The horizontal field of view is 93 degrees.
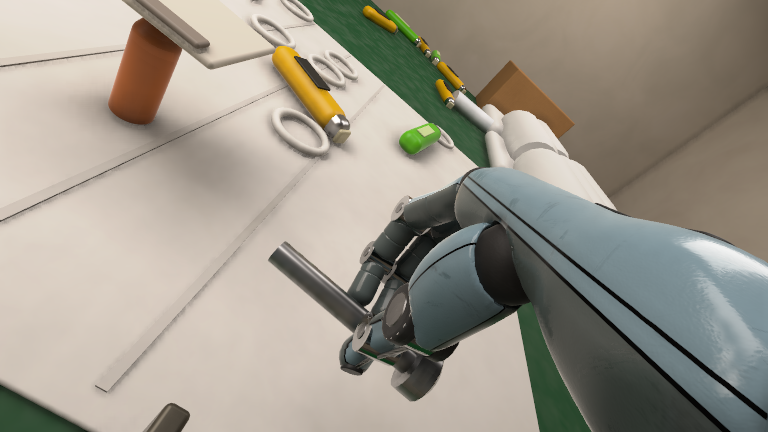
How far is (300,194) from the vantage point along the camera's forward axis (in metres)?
0.485

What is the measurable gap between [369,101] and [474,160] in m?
0.476

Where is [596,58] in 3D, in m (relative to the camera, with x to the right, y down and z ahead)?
(1.370, -1.015, 2.345)

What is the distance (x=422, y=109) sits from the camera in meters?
1.218

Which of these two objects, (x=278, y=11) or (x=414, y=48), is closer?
(x=278, y=11)

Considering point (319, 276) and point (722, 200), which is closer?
point (319, 276)

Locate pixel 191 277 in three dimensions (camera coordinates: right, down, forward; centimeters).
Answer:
(-16.6, 5.3, 31.3)

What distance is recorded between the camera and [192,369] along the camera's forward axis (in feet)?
0.878

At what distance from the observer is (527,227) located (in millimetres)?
94

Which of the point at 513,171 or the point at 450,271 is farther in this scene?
the point at 513,171

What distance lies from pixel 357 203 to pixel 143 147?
285mm

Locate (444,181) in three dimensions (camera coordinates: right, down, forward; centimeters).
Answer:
(14.7, -8.4, 88.1)

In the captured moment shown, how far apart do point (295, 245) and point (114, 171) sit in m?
0.184

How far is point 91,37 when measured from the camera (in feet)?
1.393

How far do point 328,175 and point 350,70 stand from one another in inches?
20.42

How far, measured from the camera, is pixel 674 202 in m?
2.265

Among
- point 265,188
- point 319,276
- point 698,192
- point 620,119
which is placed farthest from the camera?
point 620,119

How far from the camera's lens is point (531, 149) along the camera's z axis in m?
1.269

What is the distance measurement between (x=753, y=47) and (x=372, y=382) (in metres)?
3.099

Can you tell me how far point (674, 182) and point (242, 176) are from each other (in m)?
2.826

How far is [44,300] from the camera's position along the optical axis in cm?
23.8

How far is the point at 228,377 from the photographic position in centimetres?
28.0

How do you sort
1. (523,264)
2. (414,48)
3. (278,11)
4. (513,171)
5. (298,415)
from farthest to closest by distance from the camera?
(414,48) > (278,11) > (298,415) > (513,171) > (523,264)
